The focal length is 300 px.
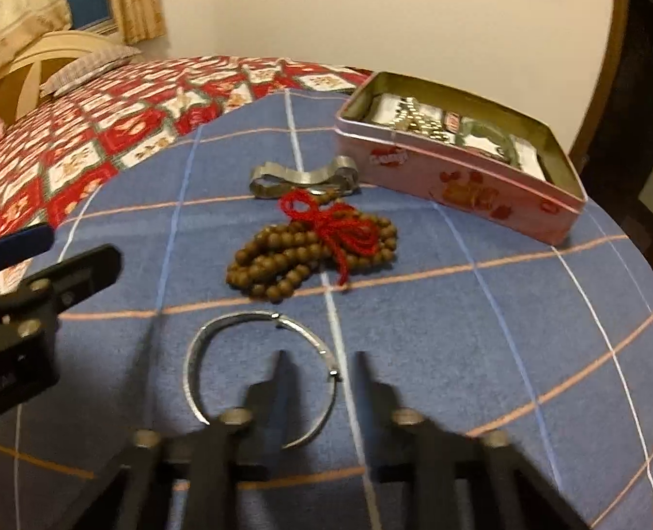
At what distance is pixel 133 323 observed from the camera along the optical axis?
0.131 metres

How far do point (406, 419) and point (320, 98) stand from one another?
0.341m

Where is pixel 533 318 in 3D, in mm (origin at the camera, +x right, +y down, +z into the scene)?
(122, 29, 142)

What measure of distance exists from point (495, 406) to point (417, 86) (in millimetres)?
303

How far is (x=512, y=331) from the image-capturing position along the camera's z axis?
0.137 m

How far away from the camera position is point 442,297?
150mm

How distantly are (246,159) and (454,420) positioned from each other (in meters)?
0.230

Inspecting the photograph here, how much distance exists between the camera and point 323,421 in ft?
0.355

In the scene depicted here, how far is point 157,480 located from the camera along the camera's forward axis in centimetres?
4.7

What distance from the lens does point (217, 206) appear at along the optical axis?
0.627ft

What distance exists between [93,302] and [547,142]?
1.362 feet

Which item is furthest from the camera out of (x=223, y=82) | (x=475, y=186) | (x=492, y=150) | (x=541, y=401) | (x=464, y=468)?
(x=223, y=82)

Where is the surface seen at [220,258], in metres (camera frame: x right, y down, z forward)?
(-0.060, -0.004, 0.162)

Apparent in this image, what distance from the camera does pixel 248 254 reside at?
0.475 ft

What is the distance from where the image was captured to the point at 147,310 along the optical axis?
137mm

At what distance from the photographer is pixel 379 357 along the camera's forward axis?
128mm

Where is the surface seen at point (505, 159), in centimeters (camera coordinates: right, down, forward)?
(16.0, -9.8, 22.0)

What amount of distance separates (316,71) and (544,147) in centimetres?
38.7

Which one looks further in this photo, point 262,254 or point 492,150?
point 492,150

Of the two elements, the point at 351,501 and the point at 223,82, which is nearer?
the point at 351,501

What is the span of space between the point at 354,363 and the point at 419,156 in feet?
0.461

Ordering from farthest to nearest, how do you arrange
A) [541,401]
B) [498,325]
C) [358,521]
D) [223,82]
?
1. [223,82]
2. [498,325]
3. [541,401]
4. [358,521]

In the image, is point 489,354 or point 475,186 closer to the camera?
point 489,354
